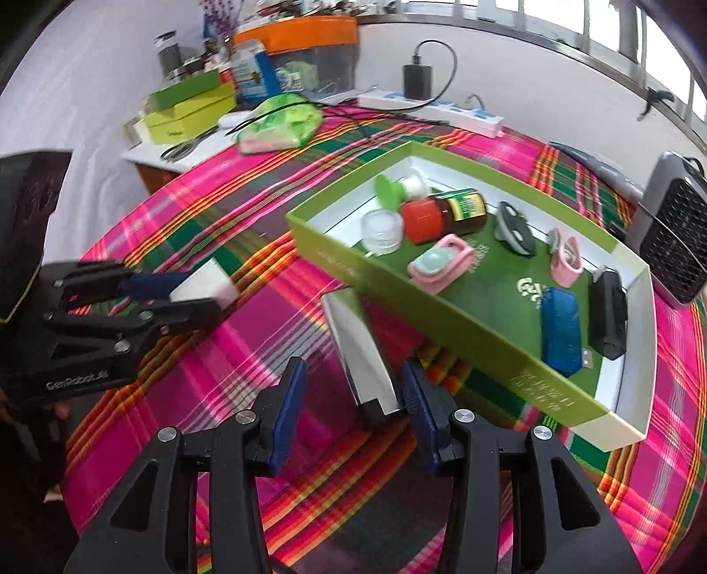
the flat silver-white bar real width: 1.8 centimetres
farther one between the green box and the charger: the charger
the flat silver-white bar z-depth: 12.2 centimetres
